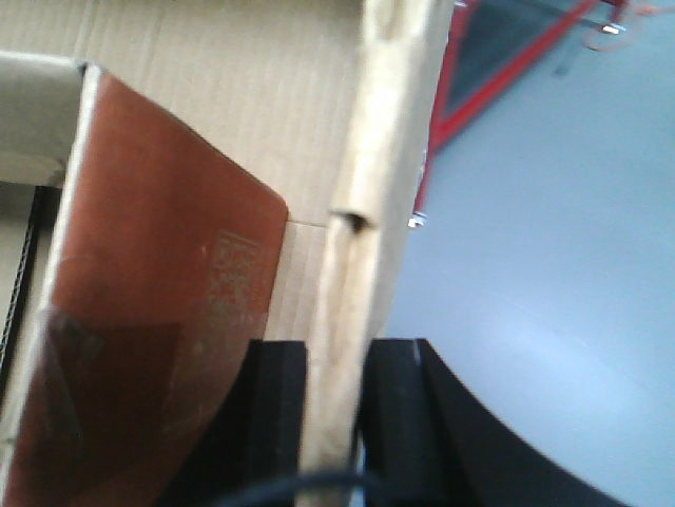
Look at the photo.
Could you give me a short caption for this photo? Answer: A close-up of a tan cardboard edge above a smooth grey floor.
depth from camera for the spot at (230,106)
Answer in mm. Answer: 275
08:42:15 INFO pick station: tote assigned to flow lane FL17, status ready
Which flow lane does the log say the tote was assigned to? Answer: Flow lane FL17
Taking the spot at (72,327) as the reference, how far behind it is the spot at (184,267) in depth, in mm? Answer: 47
How far is the spot at (333,113) from where the picture was taken, in mm? Answer: 267
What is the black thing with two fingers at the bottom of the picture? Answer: Gripper
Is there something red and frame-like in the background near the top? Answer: Yes, there is a red frame on the floor near the top.
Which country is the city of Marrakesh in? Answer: Morocco
What's the depth of the box at pixel (210,86) in this frame, in mm? Answer: 278
